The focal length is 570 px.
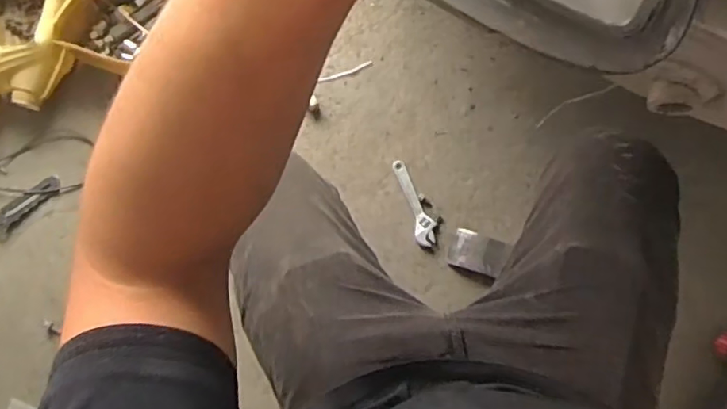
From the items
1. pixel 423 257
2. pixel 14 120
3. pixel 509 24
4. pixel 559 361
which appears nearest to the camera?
pixel 509 24

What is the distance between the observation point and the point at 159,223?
242mm

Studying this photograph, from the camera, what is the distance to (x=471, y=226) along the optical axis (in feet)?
3.030

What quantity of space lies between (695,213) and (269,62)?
2.923 ft

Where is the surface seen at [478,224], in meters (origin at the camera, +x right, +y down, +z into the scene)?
(0.185, 0.032, 0.923)

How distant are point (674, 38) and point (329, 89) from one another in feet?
2.455

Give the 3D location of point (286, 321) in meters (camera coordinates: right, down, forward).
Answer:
(-0.082, 0.124, 0.609)

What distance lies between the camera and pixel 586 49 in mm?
297

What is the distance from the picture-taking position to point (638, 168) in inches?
24.03

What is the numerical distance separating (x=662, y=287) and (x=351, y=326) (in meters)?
0.317

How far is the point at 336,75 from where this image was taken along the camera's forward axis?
98.1 cm

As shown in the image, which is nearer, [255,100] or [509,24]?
[255,100]

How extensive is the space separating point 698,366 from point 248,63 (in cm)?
92.4

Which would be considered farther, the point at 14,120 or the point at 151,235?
the point at 14,120

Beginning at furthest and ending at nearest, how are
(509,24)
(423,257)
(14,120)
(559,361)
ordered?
(14,120) → (423,257) → (559,361) → (509,24)

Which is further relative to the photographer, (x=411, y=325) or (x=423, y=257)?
(x=423, y=257)

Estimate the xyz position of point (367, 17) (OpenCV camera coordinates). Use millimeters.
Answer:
(6, -321, 984)

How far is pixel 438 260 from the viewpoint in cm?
92.0

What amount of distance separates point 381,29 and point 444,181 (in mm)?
283

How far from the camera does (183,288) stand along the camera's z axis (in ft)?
0.856

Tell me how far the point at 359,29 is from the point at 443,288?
0.459m

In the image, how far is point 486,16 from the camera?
0.314 metres

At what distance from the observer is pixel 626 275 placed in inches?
22.26
